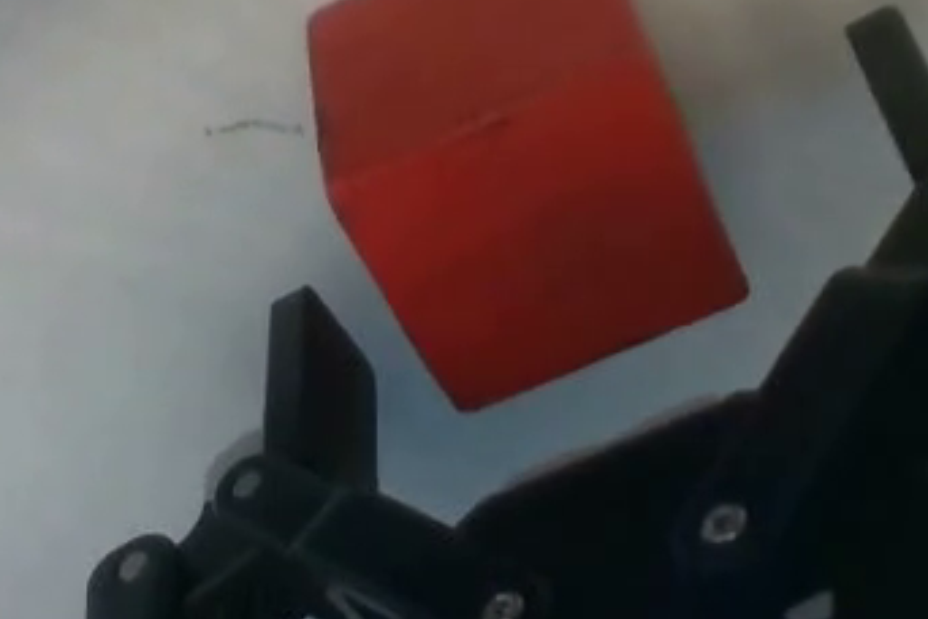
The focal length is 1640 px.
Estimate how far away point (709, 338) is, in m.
0.318
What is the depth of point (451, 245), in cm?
23.4
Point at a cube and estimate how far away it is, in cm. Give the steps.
Location: (516, 147)
Endpoints: (342, 225), (668, 90)
Size in pixels = √((668 − 342)² + (225 − 90)²) = 353 px
Actual size ≈ 4.8 cm
Depth = focal length × actual size / size in pixels = 1640 × 4.8 / 353 = 22.3 cm
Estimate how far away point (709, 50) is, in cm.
27.6
